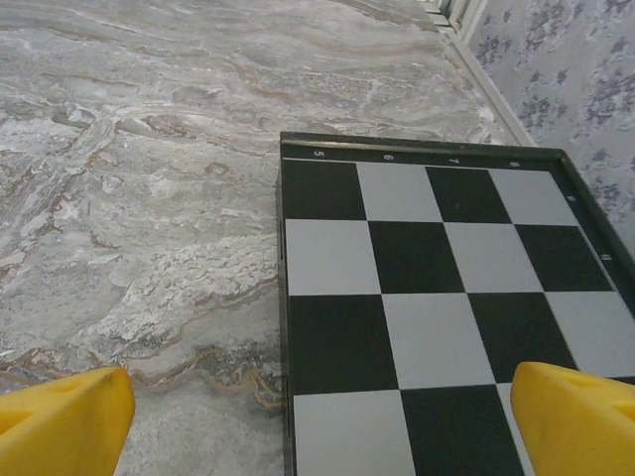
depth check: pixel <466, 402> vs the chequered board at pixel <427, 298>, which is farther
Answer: the chequered board at pixel <427, 298>
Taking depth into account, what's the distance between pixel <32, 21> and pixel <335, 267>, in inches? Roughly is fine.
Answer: 13 inches
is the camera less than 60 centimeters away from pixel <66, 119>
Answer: yes
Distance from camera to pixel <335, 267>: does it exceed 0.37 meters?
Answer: no
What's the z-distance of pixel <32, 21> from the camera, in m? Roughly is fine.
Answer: 0.31 meters
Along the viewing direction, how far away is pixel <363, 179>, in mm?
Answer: 205 millimeters
